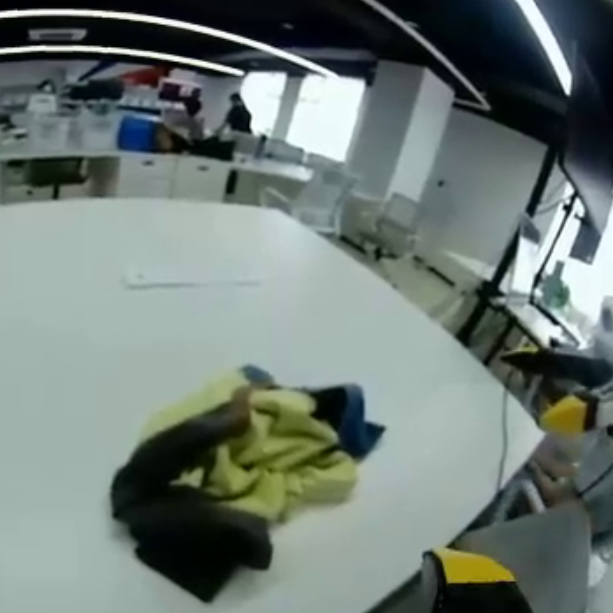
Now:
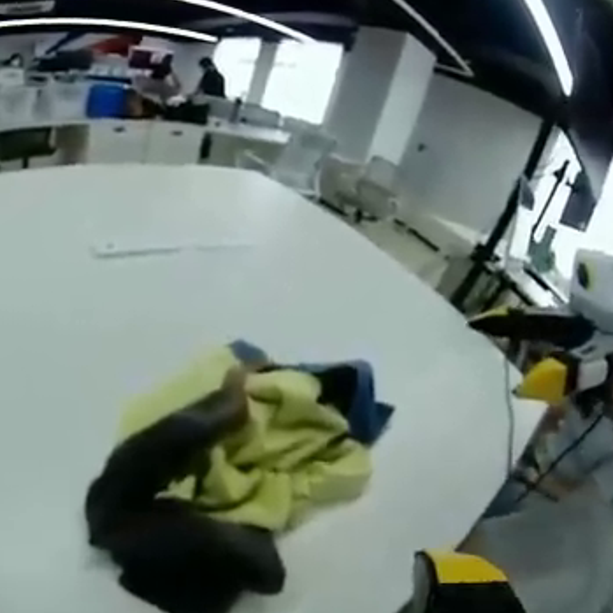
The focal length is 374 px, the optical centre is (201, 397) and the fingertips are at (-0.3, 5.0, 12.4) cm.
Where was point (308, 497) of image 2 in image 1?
[299, 495]
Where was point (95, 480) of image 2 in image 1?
[121, 469]
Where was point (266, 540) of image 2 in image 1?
[261, 527]
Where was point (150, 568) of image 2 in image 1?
[161, 542]
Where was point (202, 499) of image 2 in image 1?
[209, 489]
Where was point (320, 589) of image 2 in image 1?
[307, 573]
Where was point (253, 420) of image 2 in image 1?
[255, 427]
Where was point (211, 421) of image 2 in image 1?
[218, 426]
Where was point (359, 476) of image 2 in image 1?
[346, 483]
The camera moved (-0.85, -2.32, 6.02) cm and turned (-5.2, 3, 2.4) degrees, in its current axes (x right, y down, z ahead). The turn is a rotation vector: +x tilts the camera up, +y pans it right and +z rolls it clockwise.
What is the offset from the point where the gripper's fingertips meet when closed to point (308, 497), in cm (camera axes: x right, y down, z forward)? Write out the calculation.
Match in image 1: (299, 495)
Lens distortion: small
Without the rotation = (299, 495) rotated by (5.2, -3, -2.4) degrees = (280, 455)
Disparity in y = 455 − 497 = -42 px
Pixels from centre = 455 − 397 = 58 px
Depth = (focal length × move down − pixels from centre × move ahead) ÷ disparity = (374 × (-2.32) − 58 × 6.02) ÷ (-42) = (-867.68 − 349.16) ÷ (-42) = -1216.84 ÷ (-42) = 29.0 cm
Right of the camera ≈ 8.8 cm
Down from the camera ≈ 8.2 cm
From the fingertips = (right, down, depth) − fingertips = (8.8, 8.2, 29.0) − (-0.3, 5.0, 12.4) = (9.1, 3.2, 16.6) cm
If I closed now, would that point be between the fingertips? no
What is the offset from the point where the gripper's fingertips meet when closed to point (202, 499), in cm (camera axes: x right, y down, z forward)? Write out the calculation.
Match in image 1: (209, 489)
Lens distortion: small
Without the rotation = (209, 489) rotated by (5.2, -3, -2.4) degrees = (193, 454)
Disparity in y = 454 − 499 = -45 px
Pixels from centre = 454 − 397 = 57 px
Depth = (focal length × move down − pixels from centre × move ahead) ÷ disparity = (374 × (-2.32) − 57 × 6.02) ÷ (-45) = (-867.68 − 343.14) ÷ (-45) = -1210.82 ÷ (-45) = 26.9 cm
Right of the camera ≈ 0.1 cm
Down from the camera ≈ 7.5 cm
From the fingertips = (right, down, depth) − fingertips = (0.1, 7.5, 26.9) − (-0.3, 5.0, 12.4) = (0.4, 2.5, 14.5) cm
If I closed now, would that point be between the fingertips? no
